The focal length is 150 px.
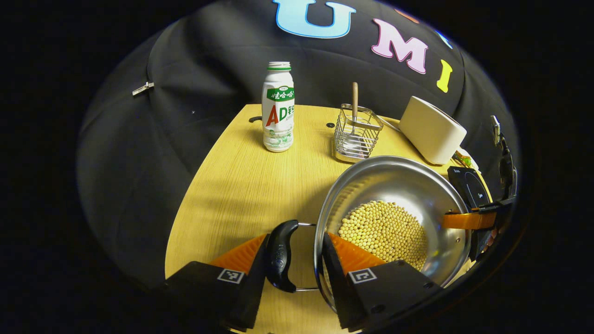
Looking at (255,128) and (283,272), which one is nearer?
(283,272)

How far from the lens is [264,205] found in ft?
0.683

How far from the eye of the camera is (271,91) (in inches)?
8.06

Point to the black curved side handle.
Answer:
[280,255]

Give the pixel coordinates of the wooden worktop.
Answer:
(242, 185)

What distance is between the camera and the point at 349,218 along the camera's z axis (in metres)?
0.199

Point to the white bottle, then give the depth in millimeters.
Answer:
(278, 107), 224 millimeters

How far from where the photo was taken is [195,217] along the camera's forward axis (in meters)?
0.170

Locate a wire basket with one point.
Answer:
[357, 134]

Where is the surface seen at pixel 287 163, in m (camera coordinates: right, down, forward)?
(-0.023, -0.015, 0.281)

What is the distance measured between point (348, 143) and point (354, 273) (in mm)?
267

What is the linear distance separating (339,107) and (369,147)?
0.424m

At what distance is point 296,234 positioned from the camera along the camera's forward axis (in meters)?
0.178

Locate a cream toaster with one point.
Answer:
(431, 130)

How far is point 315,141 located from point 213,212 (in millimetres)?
271

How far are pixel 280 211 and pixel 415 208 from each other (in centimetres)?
24.2

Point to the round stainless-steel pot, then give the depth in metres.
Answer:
(394,217), 0.201 metres

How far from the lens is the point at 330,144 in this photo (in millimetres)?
343

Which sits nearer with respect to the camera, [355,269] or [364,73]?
[355,269]

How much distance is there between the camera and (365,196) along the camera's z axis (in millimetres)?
215

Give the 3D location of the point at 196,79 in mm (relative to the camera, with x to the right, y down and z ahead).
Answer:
(-402, -401, 369)

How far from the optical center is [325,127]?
0.404 meters

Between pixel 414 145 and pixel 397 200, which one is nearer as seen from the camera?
pixel 397 200
